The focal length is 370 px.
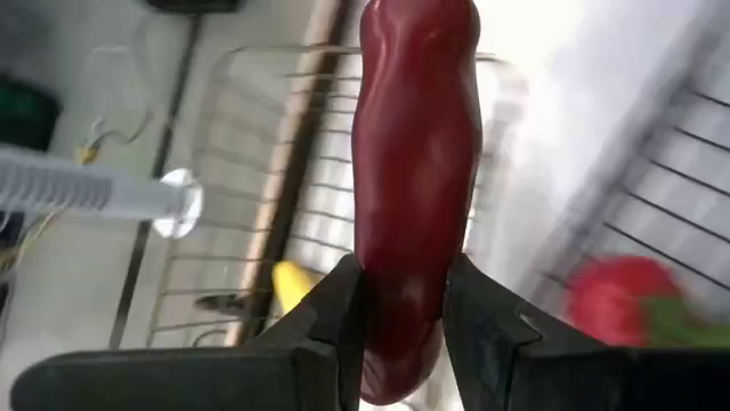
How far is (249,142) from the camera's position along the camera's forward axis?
0.41 m

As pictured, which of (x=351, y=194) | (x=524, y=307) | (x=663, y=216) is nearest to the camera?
(x=524, y=307)

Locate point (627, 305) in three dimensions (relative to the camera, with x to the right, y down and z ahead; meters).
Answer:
(0.154, 0.057, 0.217)

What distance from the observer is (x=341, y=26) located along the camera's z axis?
358 millimetres

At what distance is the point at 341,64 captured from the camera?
36.7 centimetres

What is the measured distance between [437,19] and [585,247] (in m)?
0.25

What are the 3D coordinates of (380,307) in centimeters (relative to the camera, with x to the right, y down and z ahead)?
(0.3, 2.5, 9.4)

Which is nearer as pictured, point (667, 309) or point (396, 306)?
point (396, 306)

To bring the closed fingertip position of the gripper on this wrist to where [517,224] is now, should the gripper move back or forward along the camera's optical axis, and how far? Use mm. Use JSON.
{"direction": "forward", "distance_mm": 185}

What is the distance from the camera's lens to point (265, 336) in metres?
0.06

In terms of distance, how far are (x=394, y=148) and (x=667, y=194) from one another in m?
0.27

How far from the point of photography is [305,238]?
36.0 cm

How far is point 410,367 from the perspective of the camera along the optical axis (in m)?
0.10

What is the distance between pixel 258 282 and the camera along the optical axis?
357 mm

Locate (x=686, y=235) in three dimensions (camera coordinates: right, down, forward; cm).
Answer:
(22.0, 1.8, 25.3)

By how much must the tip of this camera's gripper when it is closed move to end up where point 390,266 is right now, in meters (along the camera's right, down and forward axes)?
(-0.005, -0.005, -0.018)

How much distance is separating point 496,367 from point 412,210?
0.04 m

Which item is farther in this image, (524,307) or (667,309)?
(667,309)

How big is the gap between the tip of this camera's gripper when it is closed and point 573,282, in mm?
222

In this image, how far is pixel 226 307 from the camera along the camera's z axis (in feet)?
1.19

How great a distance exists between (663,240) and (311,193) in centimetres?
28.6

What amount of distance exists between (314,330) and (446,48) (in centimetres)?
6.6

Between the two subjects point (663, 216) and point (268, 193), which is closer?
point (663, 216)

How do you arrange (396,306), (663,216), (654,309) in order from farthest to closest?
(663,216), (654,309), (396,306)

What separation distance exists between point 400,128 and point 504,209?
9.37 inches

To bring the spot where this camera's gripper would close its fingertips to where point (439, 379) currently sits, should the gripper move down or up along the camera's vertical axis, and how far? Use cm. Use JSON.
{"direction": "down", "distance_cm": 12.1}

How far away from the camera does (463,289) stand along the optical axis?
0.08m
